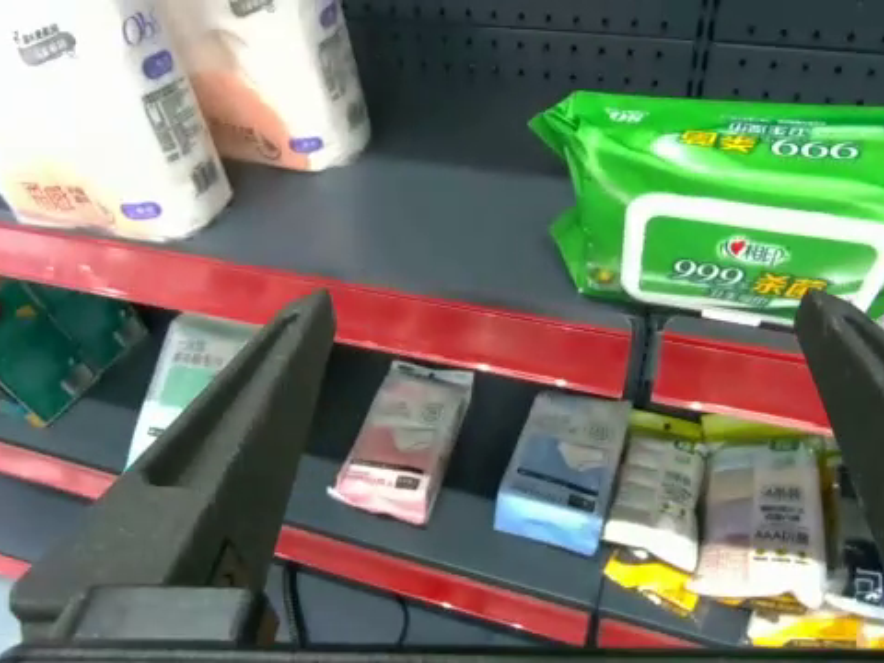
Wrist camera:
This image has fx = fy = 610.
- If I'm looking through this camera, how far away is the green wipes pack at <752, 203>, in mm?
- 259 millimeters
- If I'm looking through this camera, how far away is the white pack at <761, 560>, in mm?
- 575 millimeters
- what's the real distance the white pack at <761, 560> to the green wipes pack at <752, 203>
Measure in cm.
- 43.8 centimeters
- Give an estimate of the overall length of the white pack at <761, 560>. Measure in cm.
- 16.5 centimeters
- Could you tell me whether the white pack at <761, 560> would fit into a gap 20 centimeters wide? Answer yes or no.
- Yes
